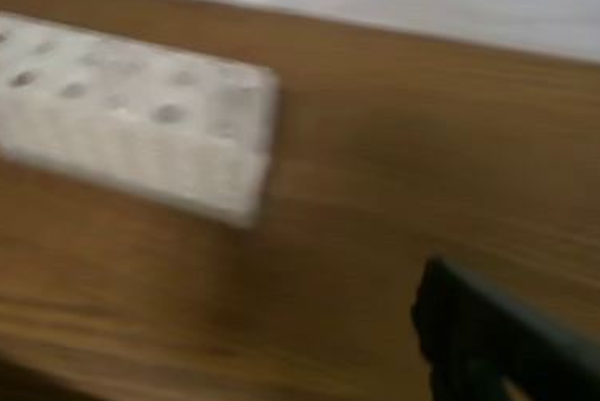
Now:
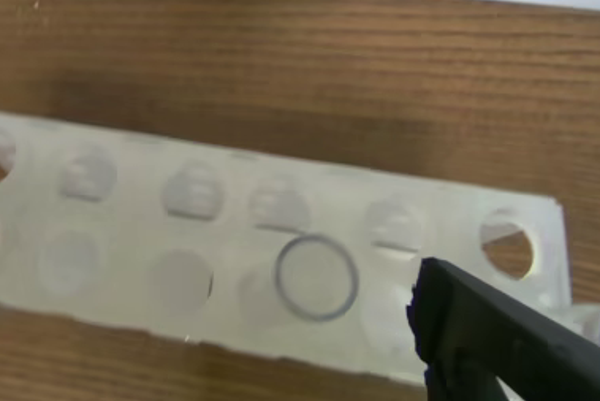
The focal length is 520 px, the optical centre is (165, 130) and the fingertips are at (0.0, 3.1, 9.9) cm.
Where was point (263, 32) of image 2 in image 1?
[203, 27]
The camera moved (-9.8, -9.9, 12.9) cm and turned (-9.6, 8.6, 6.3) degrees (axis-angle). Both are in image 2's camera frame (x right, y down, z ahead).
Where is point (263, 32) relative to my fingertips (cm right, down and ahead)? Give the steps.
Same point in image 1: (203, 27)
Lens distortion: small
Without the rotation = (203, 27) rotated by (9.6, -8.6, -6.3) degrees = (108, -67)
Disparity in x = 108 - 263 = -155 px
Pixels from centre = 108 - 165 = -57 px
Depth = (focal length × move right - pixels from centre × move ahead) / disparity = (520 × (-9.8) - (-57) × 12.9) / (-155) = (-5096 - (-735.3)) / (-155) = -4360.7 / (-155) = 28.1 cm
Right of the camera = (x - centre x) × depth / focal length = (263 - 165) × 28.1 / 520 = 5.3 cm
Down from the camera = (y - centre y) × depth / focal length = (32 - 130) × 28.1 / 520 = -5.3 cm
Offset = (right, down, depth) - fingertips = (5.3, -5.3, 28.1) - (0.0, 3.1, 9.9) = (5.3, -8.4, 18.2) cm
Would the fingertips close on that exact spot? no
